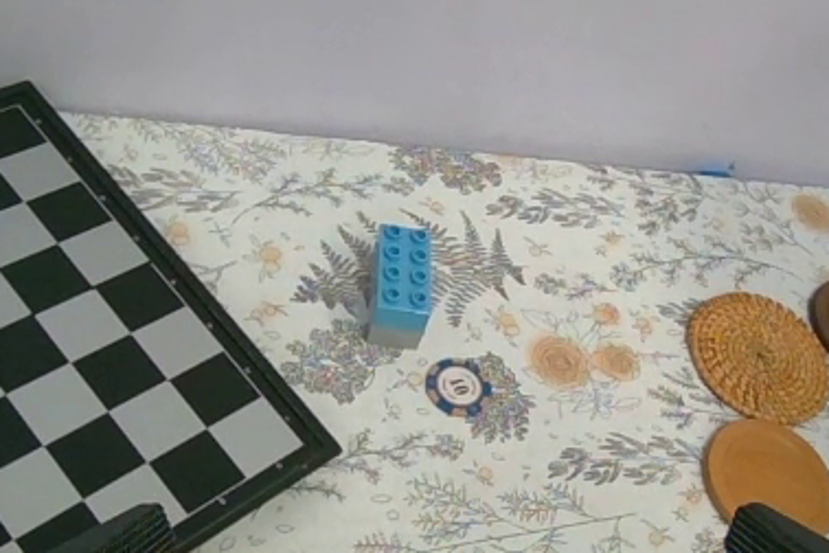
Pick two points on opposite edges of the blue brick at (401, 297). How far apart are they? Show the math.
Real size ≈ 7.3 cm
Opposite edges: (398, 345), (406, 227)
Apparent size = sqrt((406 - 398)^2 + (345 - 227)^2) = 118 px
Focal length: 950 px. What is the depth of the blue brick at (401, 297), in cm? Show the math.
Depth = focal length * real size / apparent size = 950 * 7.3 / 118 = 58.8 cm
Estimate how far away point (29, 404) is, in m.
0.47
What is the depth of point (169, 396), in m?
0.50
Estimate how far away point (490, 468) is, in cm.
54.8
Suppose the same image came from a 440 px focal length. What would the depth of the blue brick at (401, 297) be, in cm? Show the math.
Depth = focal length * real size / apparent size = 440 * 7.3 / 118 = 27.2 cm
